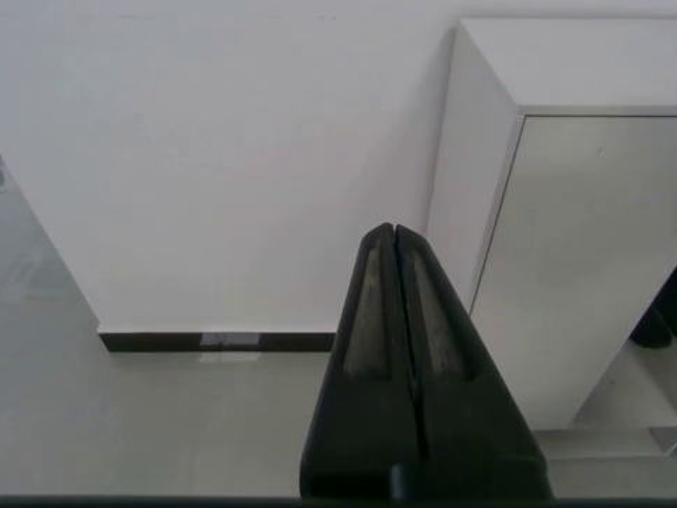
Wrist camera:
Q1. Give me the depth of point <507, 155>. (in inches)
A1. 18.1 in

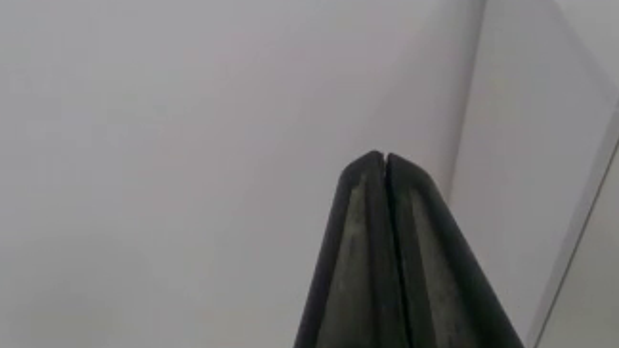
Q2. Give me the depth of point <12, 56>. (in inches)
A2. 24.2 in

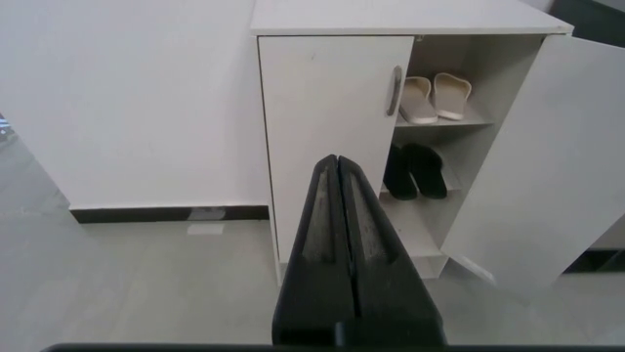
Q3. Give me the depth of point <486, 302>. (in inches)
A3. 39.7 in

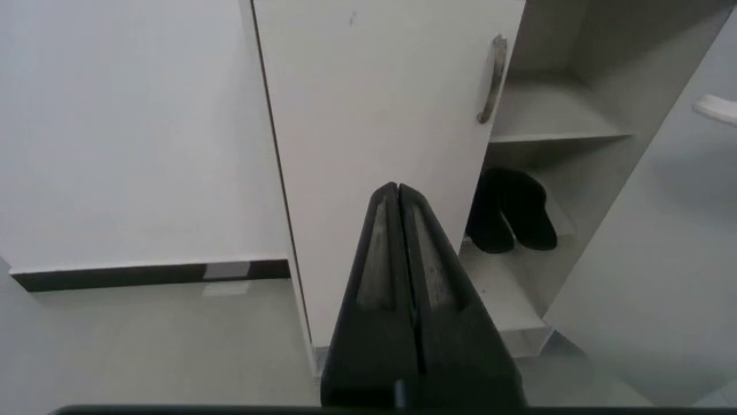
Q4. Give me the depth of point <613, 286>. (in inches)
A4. 25.9 in

